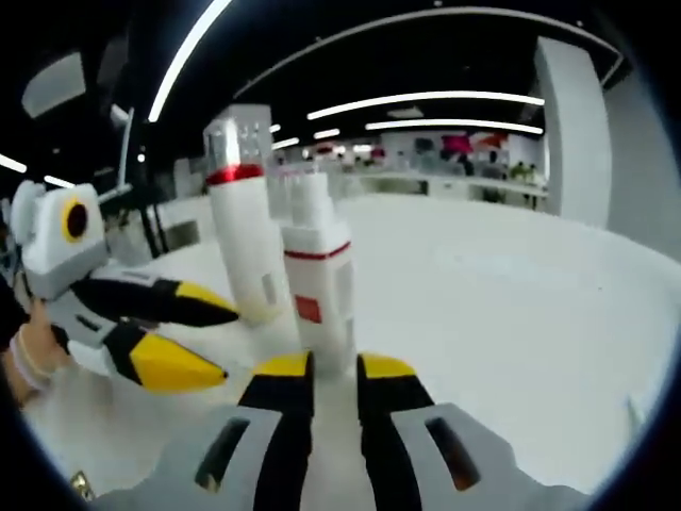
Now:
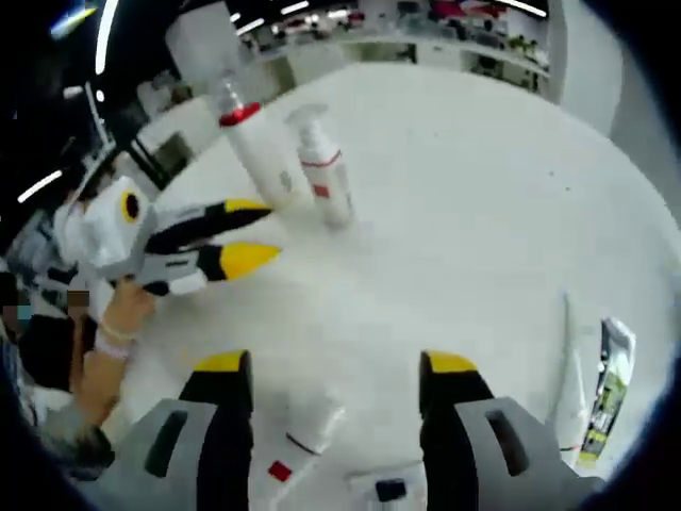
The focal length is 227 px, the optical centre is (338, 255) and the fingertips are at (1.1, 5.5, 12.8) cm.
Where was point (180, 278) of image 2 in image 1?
[81, 342]
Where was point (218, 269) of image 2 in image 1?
[128, 362]
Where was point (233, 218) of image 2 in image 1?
[183, 308]
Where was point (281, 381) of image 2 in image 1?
out of view
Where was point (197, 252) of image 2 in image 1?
[115, 325]
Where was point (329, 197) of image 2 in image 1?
[319, 322]
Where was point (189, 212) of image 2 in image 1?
[139, 276]
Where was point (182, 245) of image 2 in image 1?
[123, 316]
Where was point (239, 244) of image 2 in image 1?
[164, 340]
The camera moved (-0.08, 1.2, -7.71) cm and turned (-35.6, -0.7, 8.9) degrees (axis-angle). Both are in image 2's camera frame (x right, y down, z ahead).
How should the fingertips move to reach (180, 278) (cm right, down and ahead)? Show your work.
Same point in image 1: (81, 342)
Lens distortion: too large to triangulate
Depth ≈ 14.9 cm
Right of the camera ≈ -12.6 cm
Down from the camera ≈ 1.8 cm
Offset = (right, down, depth) - fingertips = (-12.6, 1.8, 14.9) - (1.1, 5.5, 12.8) = (-13.7, -3.7, 2.1) cm
If I closed now, would that point be between the fingertips? no
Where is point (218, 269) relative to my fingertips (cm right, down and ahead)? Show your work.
Same point in image 1: (128, 362)
Lens distortion: too large to triangulate
Depth ≈ 16.3 cm
Right of the camera ≈ -9.5 cm
Down from the camera ≈ 1.1 cm
Offset = (right, down, depth) - fingertips = (-9.5, 1.1, 16.3) - (1.1, 5.5, 12.8) = (-10.6, -4.4, 3.5) cm
If I closed now, would that point be between the fingertips? no
